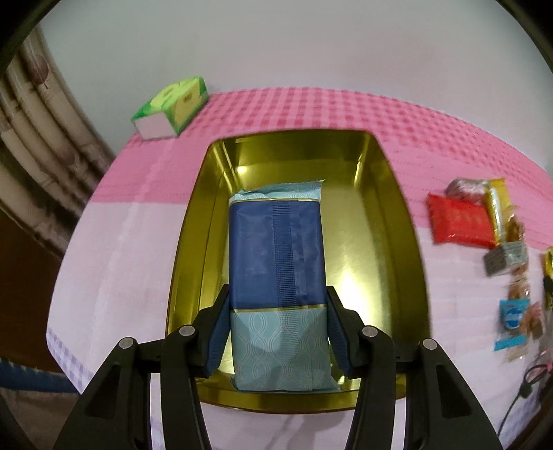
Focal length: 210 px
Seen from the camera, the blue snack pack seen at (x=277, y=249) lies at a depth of 10.8 centimeters.
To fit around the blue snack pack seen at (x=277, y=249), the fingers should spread 4.9 centimeters.
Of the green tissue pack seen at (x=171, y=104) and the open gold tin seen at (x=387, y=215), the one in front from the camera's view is the open gold tin.
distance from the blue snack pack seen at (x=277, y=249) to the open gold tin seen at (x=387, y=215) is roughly 12.4 centimeters
